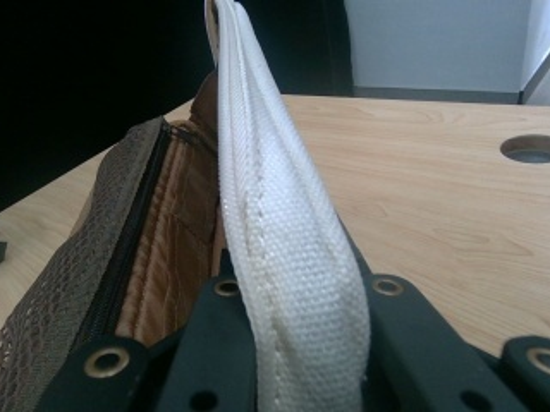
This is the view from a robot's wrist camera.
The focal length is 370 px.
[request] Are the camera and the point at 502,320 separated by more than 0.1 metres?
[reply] Yes.
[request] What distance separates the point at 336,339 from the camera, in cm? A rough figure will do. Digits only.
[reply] 7
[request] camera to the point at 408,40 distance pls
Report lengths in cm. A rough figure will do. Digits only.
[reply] 169
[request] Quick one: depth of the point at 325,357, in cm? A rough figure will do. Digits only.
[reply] 6
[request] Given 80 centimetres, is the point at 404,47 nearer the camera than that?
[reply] No.
